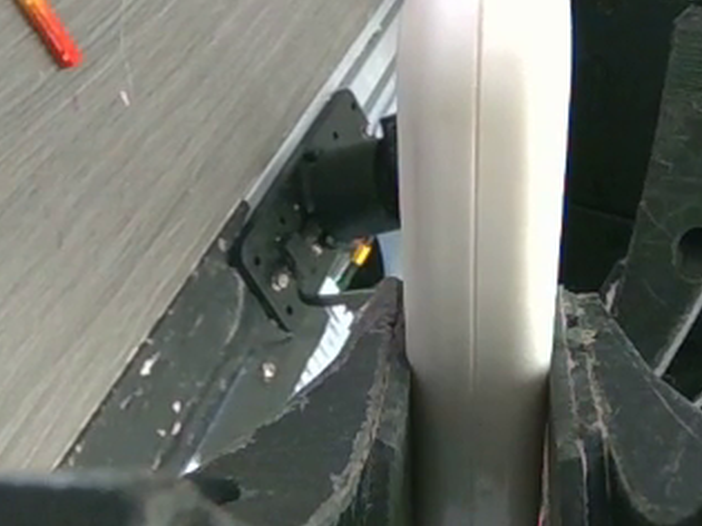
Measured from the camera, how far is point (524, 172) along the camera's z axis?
3.58 inches

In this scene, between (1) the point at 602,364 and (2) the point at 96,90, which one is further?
(2) the point at 96,90

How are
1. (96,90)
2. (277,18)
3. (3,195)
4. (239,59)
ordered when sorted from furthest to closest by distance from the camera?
1. (277,18)
2. (239,59)
3. (96,90)
4. (3,195)

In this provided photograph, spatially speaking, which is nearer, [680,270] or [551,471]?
[551,471]

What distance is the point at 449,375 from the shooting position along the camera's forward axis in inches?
4.17

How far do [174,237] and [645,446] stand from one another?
0.489m

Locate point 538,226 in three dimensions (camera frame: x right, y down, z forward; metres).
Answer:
(0.019, -0.004, 0.095)

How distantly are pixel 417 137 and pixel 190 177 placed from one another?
49.1 centimetres

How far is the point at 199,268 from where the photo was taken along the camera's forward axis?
1.857 ft

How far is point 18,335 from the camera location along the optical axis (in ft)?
1.506

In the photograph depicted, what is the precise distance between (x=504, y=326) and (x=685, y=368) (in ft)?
0.365

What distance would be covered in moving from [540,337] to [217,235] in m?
0.490

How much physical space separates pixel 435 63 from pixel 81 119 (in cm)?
44.8

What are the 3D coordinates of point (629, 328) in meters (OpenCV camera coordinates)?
(0.051, 0.012, 0.173)

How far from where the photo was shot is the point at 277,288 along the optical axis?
0.611 meters

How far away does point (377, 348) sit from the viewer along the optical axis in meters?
0.114

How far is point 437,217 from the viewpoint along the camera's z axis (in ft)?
0.314

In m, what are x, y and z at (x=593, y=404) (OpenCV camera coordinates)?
(0.024, 0.014, 0.094)

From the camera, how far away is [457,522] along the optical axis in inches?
4.58

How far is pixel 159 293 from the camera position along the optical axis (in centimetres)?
53.7

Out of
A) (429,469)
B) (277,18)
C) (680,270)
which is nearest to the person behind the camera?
(429,469)

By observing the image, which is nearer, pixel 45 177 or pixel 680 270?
pixel 680 270

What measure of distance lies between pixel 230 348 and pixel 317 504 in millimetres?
509
